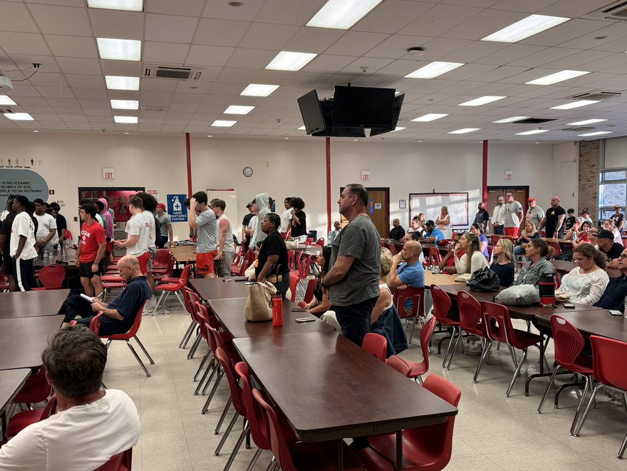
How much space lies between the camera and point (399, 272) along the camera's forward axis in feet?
19.6

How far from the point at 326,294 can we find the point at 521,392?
194 cm

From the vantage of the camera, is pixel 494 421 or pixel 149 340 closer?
pixel 494 421

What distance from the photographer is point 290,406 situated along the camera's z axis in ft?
7.54

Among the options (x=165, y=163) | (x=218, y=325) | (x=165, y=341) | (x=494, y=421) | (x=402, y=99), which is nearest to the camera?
(x=494, y=421)

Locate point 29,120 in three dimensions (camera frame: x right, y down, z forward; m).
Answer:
(-5.72, -2.31, 11.57)

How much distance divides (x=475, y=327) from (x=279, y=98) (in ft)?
18.3

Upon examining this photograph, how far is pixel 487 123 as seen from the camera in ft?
42.1

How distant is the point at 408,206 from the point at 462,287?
1114 cm

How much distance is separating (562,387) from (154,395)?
3.44m

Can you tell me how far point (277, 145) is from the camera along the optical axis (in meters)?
15.6

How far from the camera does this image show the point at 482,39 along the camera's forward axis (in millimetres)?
6146

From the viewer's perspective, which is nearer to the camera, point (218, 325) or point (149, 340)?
point (218, 325)

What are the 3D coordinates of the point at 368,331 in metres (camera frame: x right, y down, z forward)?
(0.41, 0.70, 4.02)

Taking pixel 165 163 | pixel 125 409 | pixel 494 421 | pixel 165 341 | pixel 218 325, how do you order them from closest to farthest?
pixel 125 409 < pixel 494 421 < pixel 218 325 < pixel 165 341 < pixel 165 163

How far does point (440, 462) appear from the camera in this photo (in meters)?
2.46

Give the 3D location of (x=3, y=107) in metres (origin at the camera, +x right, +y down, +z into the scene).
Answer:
(-5.41, -2.22, 10.03)

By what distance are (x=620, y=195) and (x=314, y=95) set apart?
12196 mm

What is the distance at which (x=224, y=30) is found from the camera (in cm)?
572

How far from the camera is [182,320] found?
312 inches

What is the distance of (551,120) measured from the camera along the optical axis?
12436mm

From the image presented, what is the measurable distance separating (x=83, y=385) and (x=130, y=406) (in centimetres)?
21

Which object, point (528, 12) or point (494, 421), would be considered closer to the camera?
point (494, 421)
